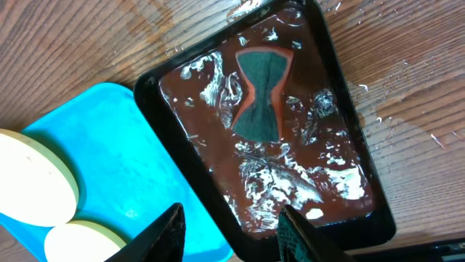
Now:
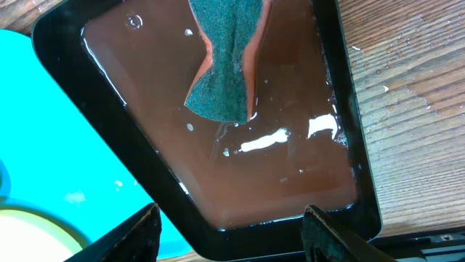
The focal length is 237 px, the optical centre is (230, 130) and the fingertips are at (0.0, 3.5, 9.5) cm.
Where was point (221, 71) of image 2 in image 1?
[260, 105]
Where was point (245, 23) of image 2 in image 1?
[275, 73]
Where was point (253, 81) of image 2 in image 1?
[280, 111]
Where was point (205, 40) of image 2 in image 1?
[249, 85]
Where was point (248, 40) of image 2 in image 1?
[276, 84]
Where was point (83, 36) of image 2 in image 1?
[159, 85]
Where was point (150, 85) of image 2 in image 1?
[205, 118]
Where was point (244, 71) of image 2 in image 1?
[273, 104]
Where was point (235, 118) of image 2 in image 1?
[269, 139]
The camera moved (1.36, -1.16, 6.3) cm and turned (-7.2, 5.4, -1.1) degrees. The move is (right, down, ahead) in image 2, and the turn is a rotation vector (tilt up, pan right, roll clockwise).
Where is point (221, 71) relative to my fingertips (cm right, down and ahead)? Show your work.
In image 1: (260, 105)
Lens distortion: small
Corrected for the turn = (260, 105) rotated by (7.2, -5.4, 1.1) degrees = (239, 75)
Parallax in x = 239 - 221 = 18 px
Pixels from centre = 239 - 230 = 9 px
Depth = (focal length × move right - pixels from centre × move ahead) / parallax = (237 × 1.36 - 9 × 6.3) / 18 = (322.32 - 56.7) / 18 = 265.62 / 18 = 14.8 cm
Right of the camera = (x - centre x) × depth / focal length = (221 - 230) × 14.8 / 237 = -0.6 cm
Down from the camera = (y - centre y) × depth / focal length = (71 - 130) × 14.8 / 237 = -3.7 cm
Offset = (right, down, depth) - fingertips = (-0.6, -3.7, 14.8) - (0.0, 3.5, 9.5) = (-0.6, -7.2, 5.3) cm
Would the fingertips close on that exact spot? no
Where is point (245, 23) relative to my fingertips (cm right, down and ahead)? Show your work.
In image 1: (275, 73)
Lens distortion: small
Corrected for the turn = (275, 73) rotated by (7.2, -5.4, 1.1) degrees = (255, 42)
Parallax in y = 42 - 23 = 19 px
Pixels from centre = 42 - 130 = -88 px
Depth = (focal length × move down - pixels from centre × move ahead) / parallax = (237 × (-1.16) - (-88) × 6.3) / 19 = (-274.92 - (-554.4)) / 19 = 279.48 / 19 = 14.7 cm
Right of the camera = (x - centre x) × depth / focal length = (245 - 230) × 14.7 / 237 = 0.9 cm
Down from the camera = (y - centre y) × depth / focal length = (23 - 130) × 14.7 / 237 = -6.6 cm
Offset = (right, down, depth) - fingertips = (0.9, -6.6, 14.7) - (0.0, 3.5, 9.5) = (0.9, -10.1, 5.2) cm
Would the fingertips close on that exact spot? no
